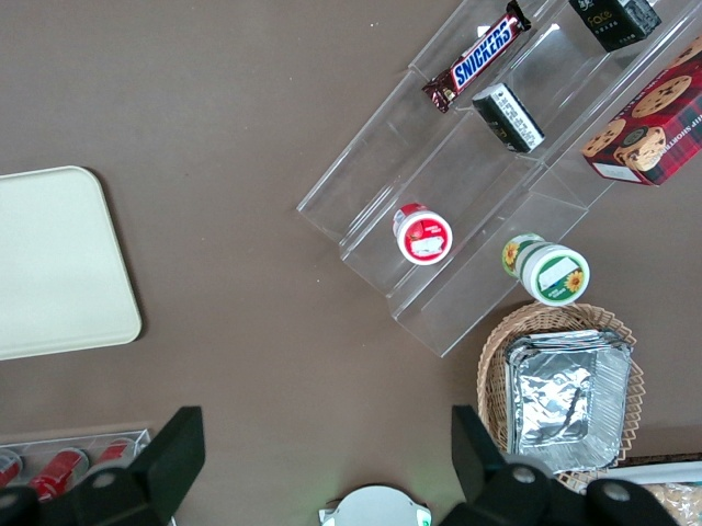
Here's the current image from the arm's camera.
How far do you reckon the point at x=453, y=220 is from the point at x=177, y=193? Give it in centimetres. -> 37.1 cm
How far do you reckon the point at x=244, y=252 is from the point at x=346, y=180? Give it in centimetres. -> 17.3 cm
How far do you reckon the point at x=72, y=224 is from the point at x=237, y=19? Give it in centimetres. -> 33.9 cm
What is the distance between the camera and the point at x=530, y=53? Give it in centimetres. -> 51.1 cm
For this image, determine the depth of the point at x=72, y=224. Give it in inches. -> 22.8 in
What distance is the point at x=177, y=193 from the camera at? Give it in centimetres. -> 57.7 cm
